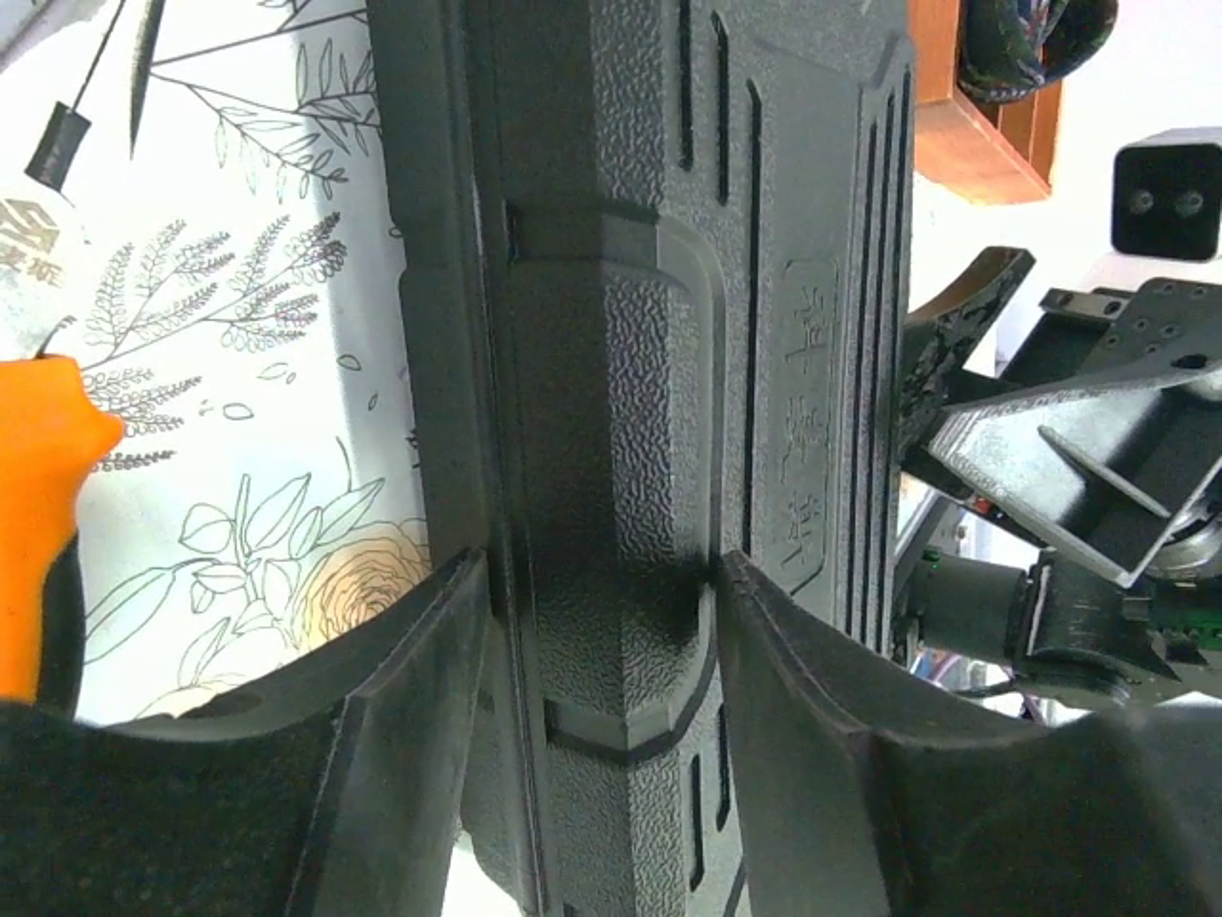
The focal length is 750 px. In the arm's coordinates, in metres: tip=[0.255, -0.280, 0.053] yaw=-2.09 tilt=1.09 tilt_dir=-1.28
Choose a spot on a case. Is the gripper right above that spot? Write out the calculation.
Case: at (611, 383)
Spot straight below the gripper: (596, 561)
Offset right in the image ~ -0.019 m, after correcting for the viewing angle (in raw pixels, the point is right of the landing spot)
Offset up in the image ~ 0.037 m
Image right, in the arm's axes = (cos(yaw), sin(yaw)) = (cos(-2.09), sin(-2.09)) = (-0.496, -0.868)
Image up, in the arm's axes = (-sin(yaw), cos(yaw)) = (0.868, -0.496)
Move = offset right * image right + offset up * image up = -0.019 * (-0.496, -0.868) + 0.037 * (0.868, -0.496) = (0.042, -0.002) m
New position = tip + move = (0.255, -0.280) + (0.042, -0.002) = (0.297, -0.282) m
Distance to move = sqrt(0.042**2 + (-0.002)**2) = 0.042 m
Lined up (within 0.02 m)? 0.042 >= 0.02, so no
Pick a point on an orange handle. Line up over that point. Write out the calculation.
Orange handle: at (35, 497)
Spot straight below the gripper: (596, 561)
Offset right in the image ~ -0.083 m
Offset up in the image ~ 0.024 m
Image right, in the arm's axes = (cos(yaw), sin(yaw)) = (cos(-2.09), sin(-2.09)) = (-0.496, -0.868)
Image up, in the arm's axes = (-sin(yaw), cos(yaw)) = (0.868, -0.496)
Move = offset right * image right + offset up * image up = -0.083 * (-0.496, -0.868) + 0.024 * (0.868, -0.496) = (0.062, 0.060) m
New position = tip + move = (0.255, -0.280) + (0.062, 0.060) = (0.317, -0.220) m
Distance to move = sqrt(0.062**2 + 0.060**2) = 0.086 m
Lined up to begin with (within 0.02 m)? 0.086 >= 0.02, so no
